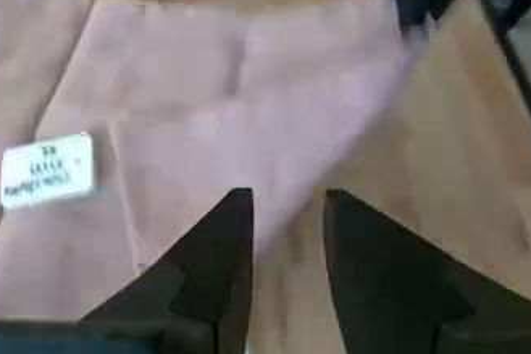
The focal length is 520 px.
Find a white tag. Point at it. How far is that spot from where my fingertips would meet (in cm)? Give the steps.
Where the fingertips would meet: at (287, 211), depth ≈ 11.0 cm
White tag: at (47, 172), depth ≈ 28.0 cm
Ahead = object depth − fingertip depth = 28.0 − 11.0 = 17.0 cm
Right of the fingertips ≈ -11.3 cm
Down from the fingertips ≈ 0.9 cm
Total distance = √(ahead² + right² + down²) = √(17.0² + (-11.3)² + 0.9²) = 20.4 cm
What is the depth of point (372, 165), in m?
0.355
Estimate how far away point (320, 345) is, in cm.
27.6
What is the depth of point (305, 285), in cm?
29.2
